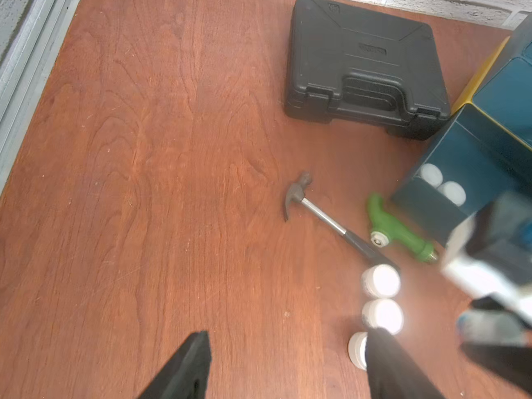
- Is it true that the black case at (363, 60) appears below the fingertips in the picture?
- No
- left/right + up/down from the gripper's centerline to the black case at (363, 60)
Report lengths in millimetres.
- 102 millimetres right; 55 millimetres up
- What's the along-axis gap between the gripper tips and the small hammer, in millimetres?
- Approximately 242 millimetres
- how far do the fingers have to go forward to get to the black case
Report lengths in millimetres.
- Approximately 355 millimetres
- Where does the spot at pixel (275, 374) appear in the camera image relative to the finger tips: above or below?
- Below
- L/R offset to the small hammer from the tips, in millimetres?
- 5 millimetres right
